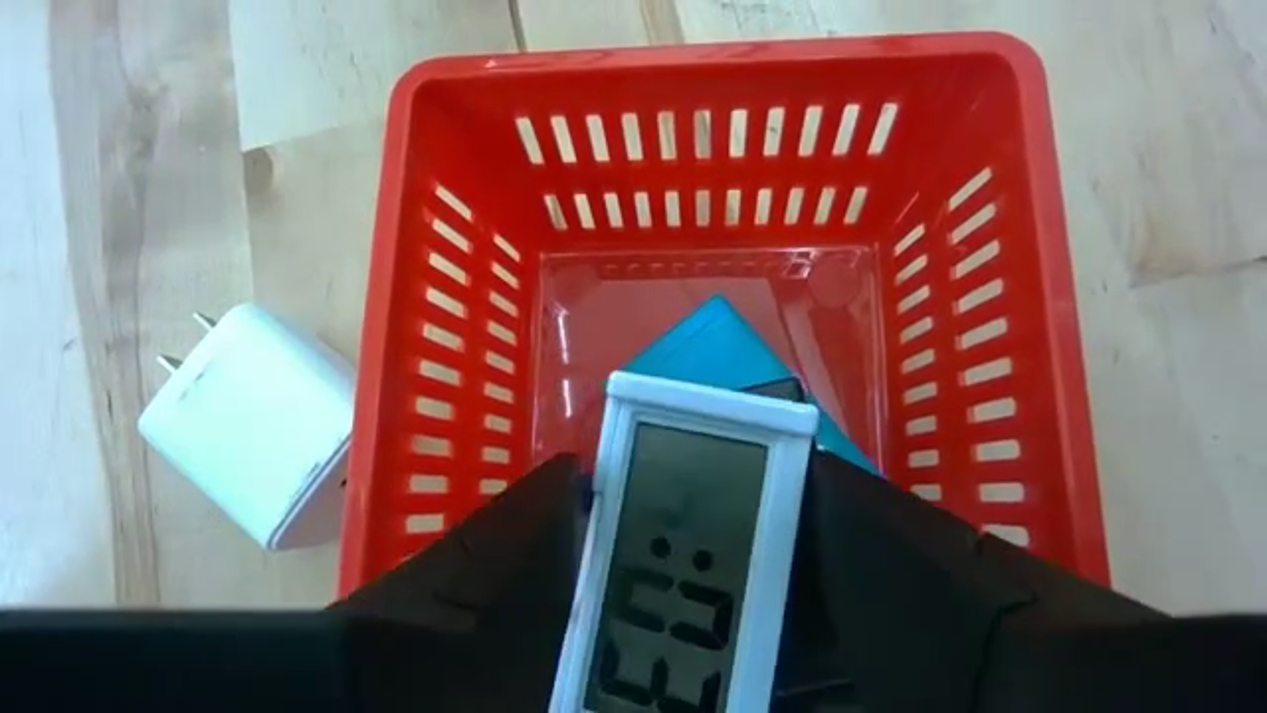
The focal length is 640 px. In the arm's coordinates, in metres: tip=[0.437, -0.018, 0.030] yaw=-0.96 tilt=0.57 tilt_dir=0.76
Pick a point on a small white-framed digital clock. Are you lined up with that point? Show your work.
Small white-framed digital clock: pixel (682, 555)
Going straight down, the gripper lands at: (698, 473)
Gap right in the picture ≈ -0.003 m
Gap up in the picture ≈ -0.014 m
Picture right, in the arm's axes = (cos(yaw), sin(yaw)) = (cos(-0.96), sin(-0.96)) = (0.574, -0.819)
Picture up, in the arm's axes = (-sin(yaw), cos(yaw)) = (0.819, 0.574)
Move = gap right × picture right + gap up × picture up = -0.003 × (0.574, -0.819) + (-0.014) × (0.819, 0.574) = (-0.013, -0.006) m
New position = tip + move = (0.437, -0.018) + (-0.013, -0.006) = (0.424, -0.024) m
Distance to move = √((-0.013)² + (-0.006)²) = 0.014 m
Lined up (within 0.02 m)? 0.014 < 0.02, so yes
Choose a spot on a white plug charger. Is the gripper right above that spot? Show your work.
White plug charger: pixel (250, 446)
Going straight down, the gripper lands at: (698, 473)
Gap right in the picture ≈ -0.094 m
Gap up in the picture ≈ 0.007 m
Picture right, in the arm's axes = (cos(yaw), sin(yaw)) = (cos(-0.96), sin(-0.96)) = (0.574, -0.819)
Picture up, in the arm's axes = (-sin(yaw), cos(yaw)) = (0.819, 0.574)
Move = gap right × picture right + gap up × picture up = -0.094 × (0.574, -0.819) + 0.007 × (0.819, 0.574) = (-0.048, 0.081) m
New position = tip + move = (0.437, -0.018) + (-0.048, 0.081) = (0.389, 0.063) m
Distance to move = √((-0.048)² + 0.081²) = 0.094 m
Lined up (within 0.02 m)? 0.094 ≥ 0.02, so no
